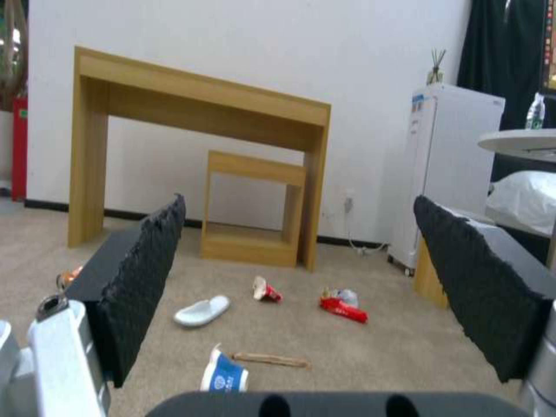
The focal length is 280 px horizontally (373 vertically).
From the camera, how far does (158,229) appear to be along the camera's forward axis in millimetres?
88

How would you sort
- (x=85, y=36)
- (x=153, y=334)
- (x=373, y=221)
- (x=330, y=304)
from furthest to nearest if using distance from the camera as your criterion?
(x=373, y=221)
(x=85, y=36)
(x=330, y=304)
(x=153, y=334)

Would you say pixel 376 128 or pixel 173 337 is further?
pixel 376 128

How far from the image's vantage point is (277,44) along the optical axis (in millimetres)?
2093

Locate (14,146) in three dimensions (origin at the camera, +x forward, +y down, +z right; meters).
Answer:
(1.931, -0.327, -1.847)

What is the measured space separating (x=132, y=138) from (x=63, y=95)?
462 mm

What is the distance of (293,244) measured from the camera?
1688 mm

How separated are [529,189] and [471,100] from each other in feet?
3.13

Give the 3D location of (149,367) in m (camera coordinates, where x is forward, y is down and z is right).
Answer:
(0.781, 0.339, -0.361)

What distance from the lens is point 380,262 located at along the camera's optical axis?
2.14 m

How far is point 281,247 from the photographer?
1678mm

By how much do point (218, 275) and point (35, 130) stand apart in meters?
1.53

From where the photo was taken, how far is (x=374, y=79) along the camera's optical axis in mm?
2270

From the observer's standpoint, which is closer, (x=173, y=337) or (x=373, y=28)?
(x=173, y=337)

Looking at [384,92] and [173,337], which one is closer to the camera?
[173,337]

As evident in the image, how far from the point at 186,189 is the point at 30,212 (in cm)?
98.3

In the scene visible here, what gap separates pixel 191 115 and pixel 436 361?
63.82 inches

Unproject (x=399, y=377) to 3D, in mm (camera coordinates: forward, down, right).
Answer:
(925, 429, 413)

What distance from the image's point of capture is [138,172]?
201.1cm

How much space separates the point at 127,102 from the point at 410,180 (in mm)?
1912

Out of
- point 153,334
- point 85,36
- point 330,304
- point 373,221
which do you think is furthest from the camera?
point 373,221

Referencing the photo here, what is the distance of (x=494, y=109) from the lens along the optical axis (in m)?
1.83

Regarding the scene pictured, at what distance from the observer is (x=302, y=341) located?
1012 millimetres
